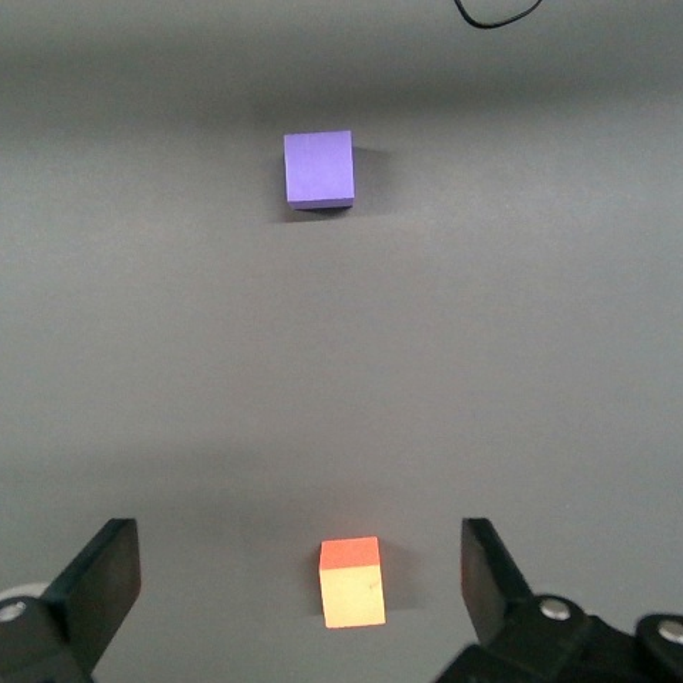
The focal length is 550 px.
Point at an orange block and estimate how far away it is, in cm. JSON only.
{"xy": [350, 581], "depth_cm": 54.1}
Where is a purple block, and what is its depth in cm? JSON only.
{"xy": [319, 170], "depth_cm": 50.2}
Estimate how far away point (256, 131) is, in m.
0.556
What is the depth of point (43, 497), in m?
0.604
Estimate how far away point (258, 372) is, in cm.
58.1
